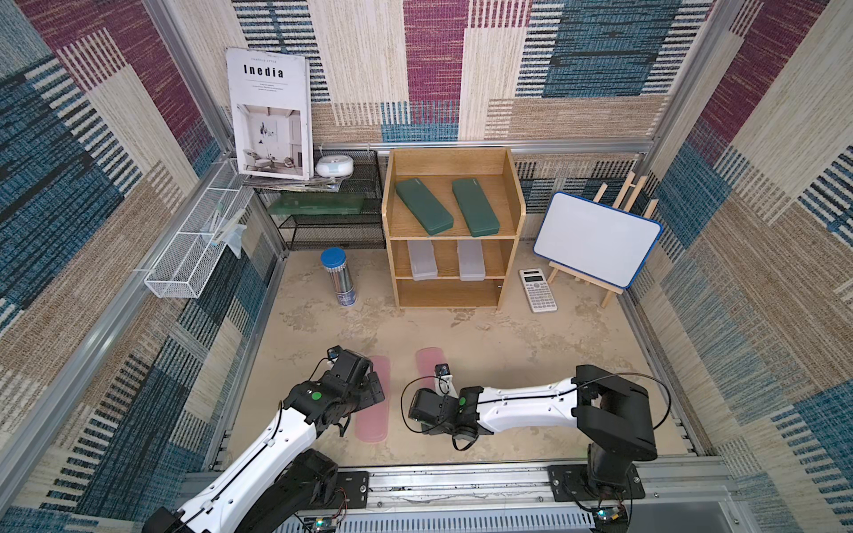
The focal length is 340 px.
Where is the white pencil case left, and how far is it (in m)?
(423, 260), 0.933 m
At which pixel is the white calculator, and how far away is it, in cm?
(538, 292), 107.6 cm
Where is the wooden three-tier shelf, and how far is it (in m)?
(446, 217), 0.816 m
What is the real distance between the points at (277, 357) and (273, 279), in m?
0.35
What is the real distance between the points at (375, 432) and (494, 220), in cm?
58.6
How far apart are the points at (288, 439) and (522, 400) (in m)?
0.36
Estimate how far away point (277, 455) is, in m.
0.48
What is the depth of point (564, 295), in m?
1.09
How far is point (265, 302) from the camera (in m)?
1.14
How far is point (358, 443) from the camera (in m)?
0.82
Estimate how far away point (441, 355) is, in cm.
96.8
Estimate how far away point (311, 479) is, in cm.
62.4
